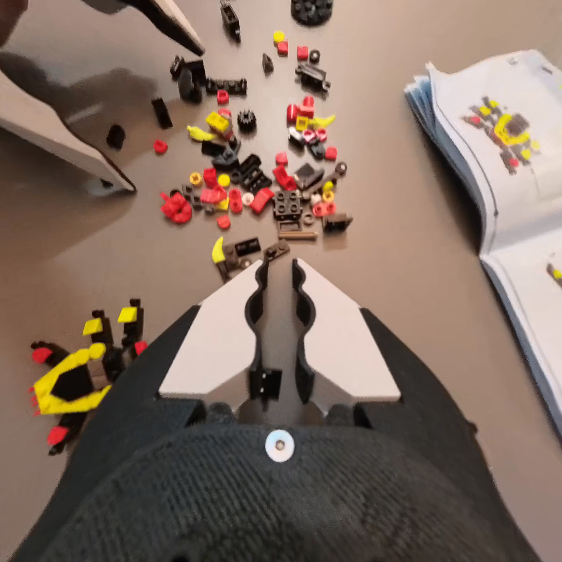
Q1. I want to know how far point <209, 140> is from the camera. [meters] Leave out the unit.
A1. 0.168

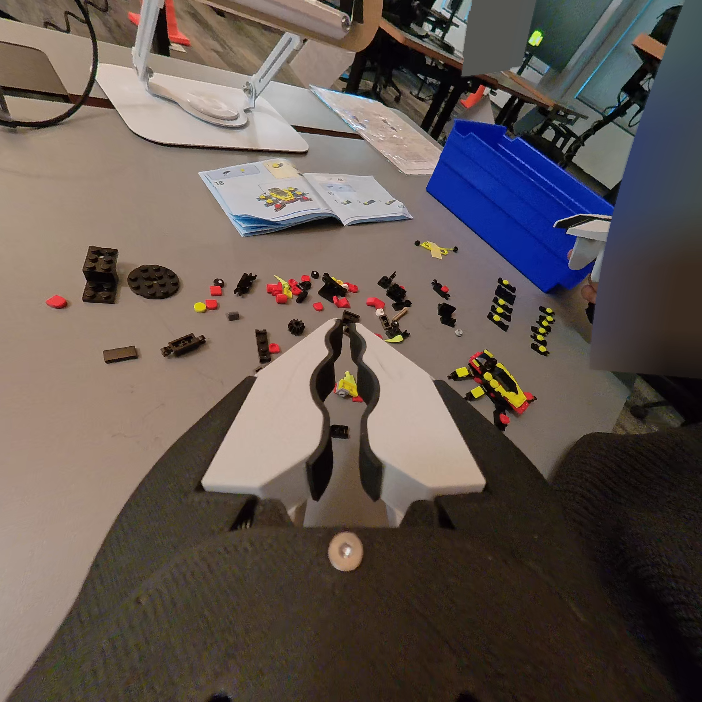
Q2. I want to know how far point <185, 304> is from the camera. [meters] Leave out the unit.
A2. 0.220

